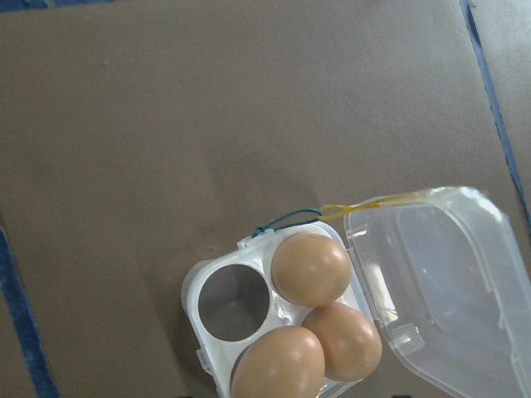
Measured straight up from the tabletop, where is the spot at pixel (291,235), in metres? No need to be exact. 0.04 m
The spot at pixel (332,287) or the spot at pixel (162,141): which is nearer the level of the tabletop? The spot at pixel (162,141)
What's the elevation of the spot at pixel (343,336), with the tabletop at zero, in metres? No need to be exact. 0.05 m
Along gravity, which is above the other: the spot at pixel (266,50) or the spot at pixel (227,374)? The spot at pixel (227,374)
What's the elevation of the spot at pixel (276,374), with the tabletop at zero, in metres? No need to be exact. 0.06 m
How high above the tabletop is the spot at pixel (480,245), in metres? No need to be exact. 0.14 m
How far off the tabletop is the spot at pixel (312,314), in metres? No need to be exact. 0.03 m
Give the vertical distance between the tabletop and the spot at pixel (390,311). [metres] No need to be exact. 0.04 m
